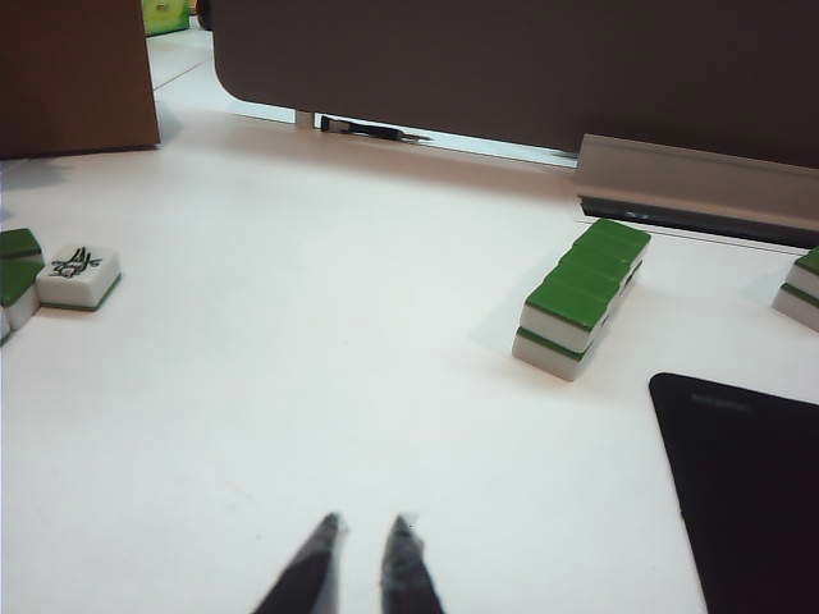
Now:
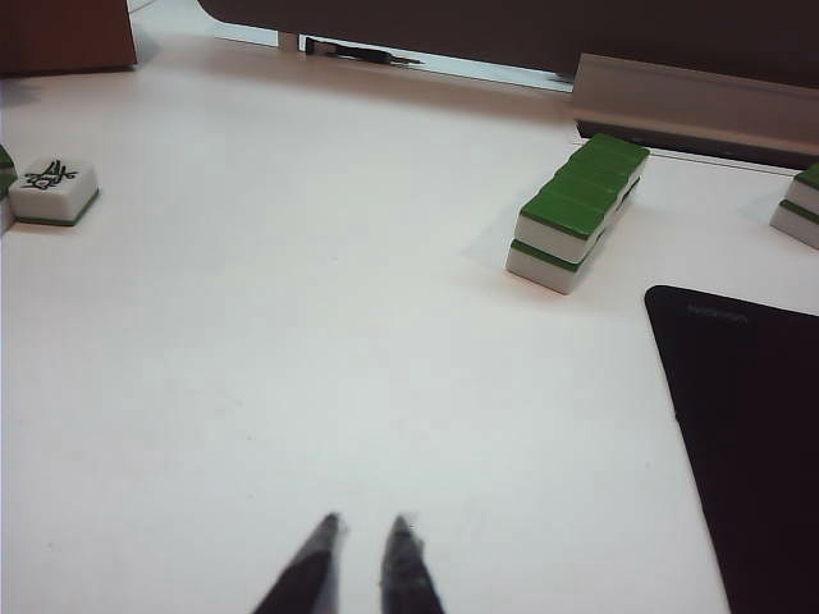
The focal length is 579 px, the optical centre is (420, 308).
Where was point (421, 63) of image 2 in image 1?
[431, 139]
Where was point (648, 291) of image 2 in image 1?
[652, 378]
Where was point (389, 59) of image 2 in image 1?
[401, 136]
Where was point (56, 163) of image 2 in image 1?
[82, 250]
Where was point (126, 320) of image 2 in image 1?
[142, 410]
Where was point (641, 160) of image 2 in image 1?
[643, 246]
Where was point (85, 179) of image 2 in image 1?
[108, 266]
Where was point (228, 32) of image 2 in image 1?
[247, 110]
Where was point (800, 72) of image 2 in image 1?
[799, 151]
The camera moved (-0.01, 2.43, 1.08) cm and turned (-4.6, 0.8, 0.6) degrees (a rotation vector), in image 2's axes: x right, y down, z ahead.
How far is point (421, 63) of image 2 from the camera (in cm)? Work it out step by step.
Match in image 1: (431, 139)
Lens distortion: small
With the camera's turn undone = (431, 139) rotated by (4.6, -0.8, -0.6) degrees = (421, 87)
Shift in y = 87 - 63 = 24 px
Pixels from centre = 87 - 308 = -221 px
Depth = (focal length × move down - pixels from centre × move ahead) / shift = (579 × 2.43 - (-221) × 1.08) / 24 = (1406.97 - (-238.68)) / 24 = 1645.65 / 24 = 68.6 cm
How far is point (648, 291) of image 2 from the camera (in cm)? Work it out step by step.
Match in image 1: (652, 378)
Lens distortion: small
With the camera's turn undone = (652, 378) rotated by (4.6, -0.8, -0.6) degrees = (642, 329)
Shift in y = 329 - 291 = 38 px
Pixels from centre = 329 - 308 = 21 px
Depth = (focal length × move down - pixels from centre × move ahead) / shift = (579 × 2.43 - 21 × 1.08) / 38 = (1406.97 - 22.68) / 38 = 1384.29 / 38 = 36.4 cm
